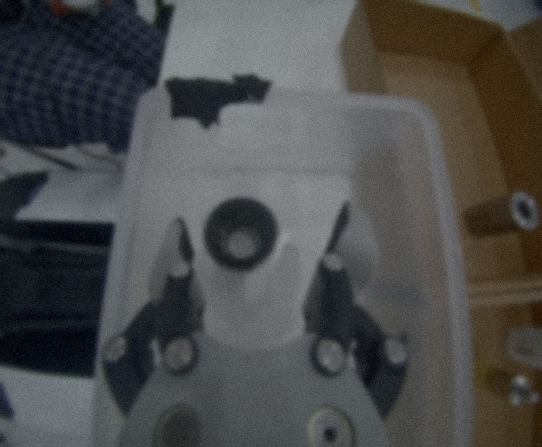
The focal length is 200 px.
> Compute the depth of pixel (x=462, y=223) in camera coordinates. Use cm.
21.3
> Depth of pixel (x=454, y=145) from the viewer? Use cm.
23.6
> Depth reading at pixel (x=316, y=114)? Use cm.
14.1
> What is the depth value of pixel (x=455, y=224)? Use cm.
11.2
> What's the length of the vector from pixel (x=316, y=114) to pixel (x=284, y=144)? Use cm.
4.2
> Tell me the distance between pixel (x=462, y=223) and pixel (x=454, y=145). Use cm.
10.1
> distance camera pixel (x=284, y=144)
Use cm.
17.6
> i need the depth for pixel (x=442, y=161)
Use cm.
12.1
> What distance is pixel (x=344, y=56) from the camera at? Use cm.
25.5
